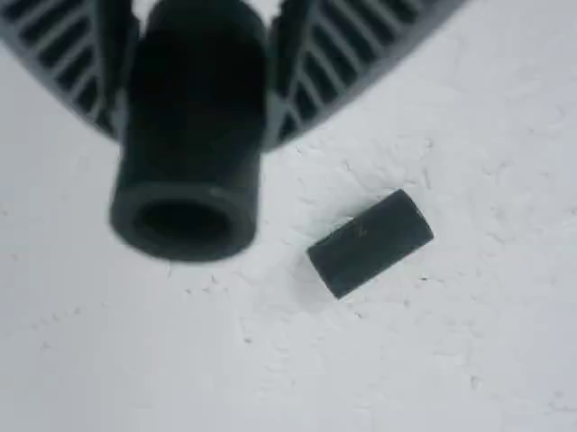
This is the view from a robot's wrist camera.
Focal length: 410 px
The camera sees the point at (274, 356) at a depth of 0.236 m.
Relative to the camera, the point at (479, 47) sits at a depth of 0.254 m.
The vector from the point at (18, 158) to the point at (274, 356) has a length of 0.226 m.
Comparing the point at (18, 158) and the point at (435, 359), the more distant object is the point at (18, 158).
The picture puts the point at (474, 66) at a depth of 0.253 m.
